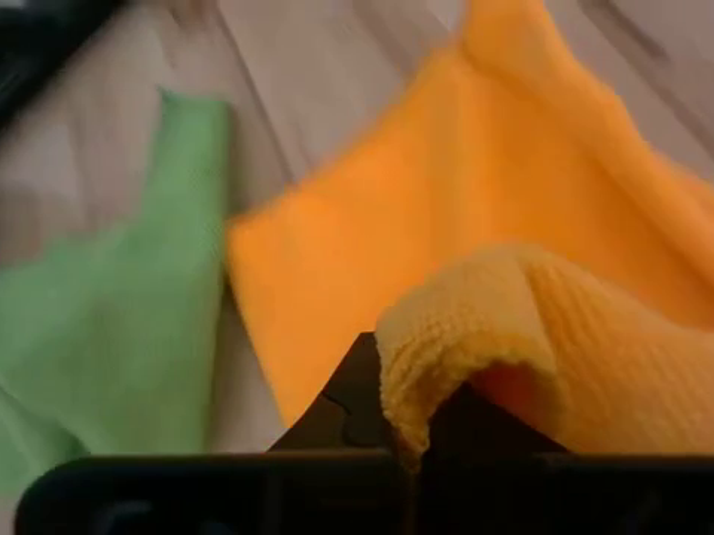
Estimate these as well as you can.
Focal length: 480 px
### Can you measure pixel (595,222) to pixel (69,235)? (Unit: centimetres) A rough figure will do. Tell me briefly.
Around 30 centimeters, point to point.

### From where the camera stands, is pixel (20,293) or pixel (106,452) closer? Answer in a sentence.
Pixel (106,452) is nearer the lens.

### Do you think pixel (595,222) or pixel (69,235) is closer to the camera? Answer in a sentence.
That would be pixel (595,222).

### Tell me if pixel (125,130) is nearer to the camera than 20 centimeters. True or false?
false

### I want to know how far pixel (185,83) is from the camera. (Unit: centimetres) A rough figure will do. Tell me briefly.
28 centimeters, roughly.

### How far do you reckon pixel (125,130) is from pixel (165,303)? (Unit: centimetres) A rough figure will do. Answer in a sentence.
It's about 15 centimeters.

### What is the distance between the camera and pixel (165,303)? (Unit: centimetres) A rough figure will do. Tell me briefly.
Roughly 20 centimeters.

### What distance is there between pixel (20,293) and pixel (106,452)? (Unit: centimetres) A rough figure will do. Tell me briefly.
About 13 centimeters, straight-line.

